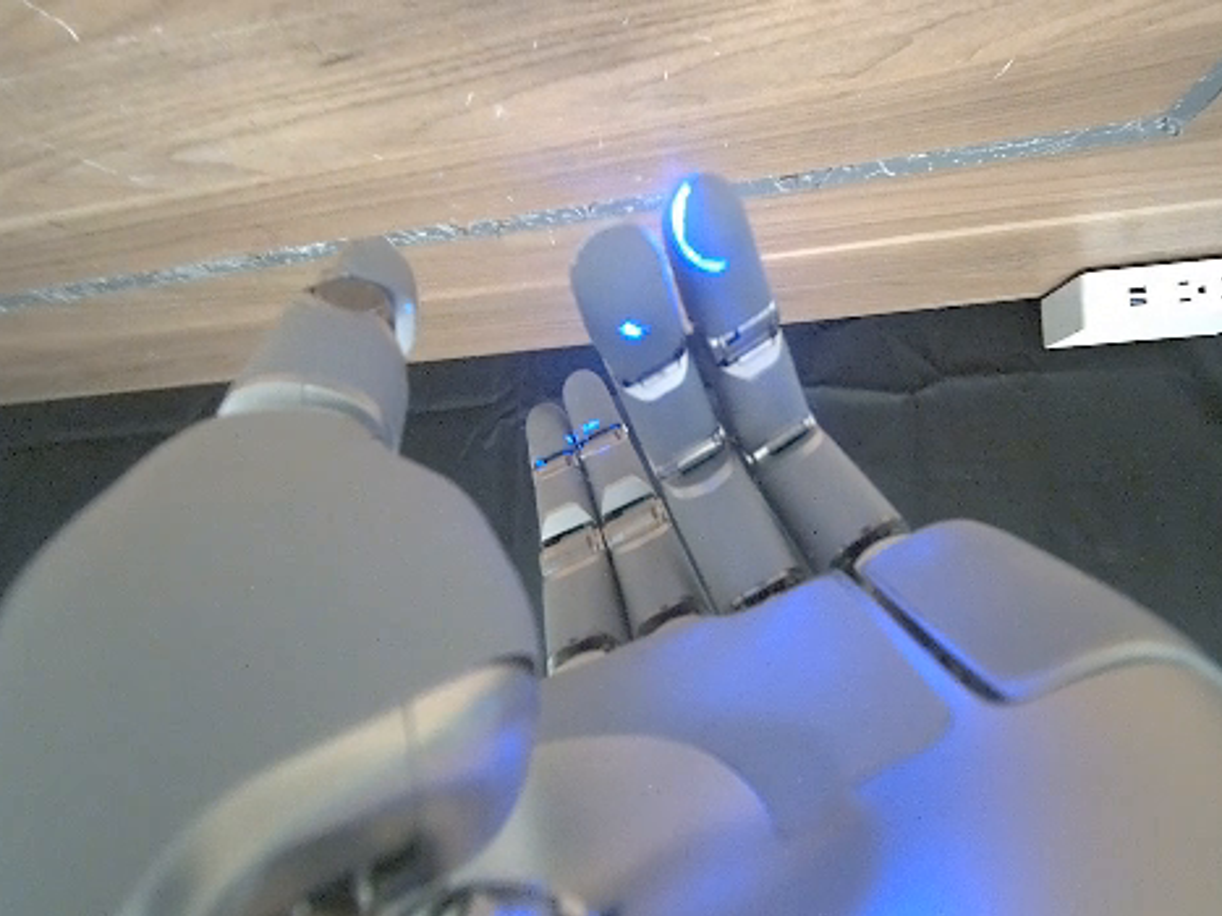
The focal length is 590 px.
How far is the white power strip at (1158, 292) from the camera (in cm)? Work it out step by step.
Real size ≈ 6.1 cm
Edge pixels: (1156, 266), (1164, 339)
Size in the image = √((1164 - 1156)² + (339 - 266)²) = 73 px
Distance from the camera = focal length · real size / size in the image = 590 · 6.1 / 73 = 49.3 cm
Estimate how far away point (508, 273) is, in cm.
41.5
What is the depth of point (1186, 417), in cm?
50.1
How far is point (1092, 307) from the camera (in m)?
0.469
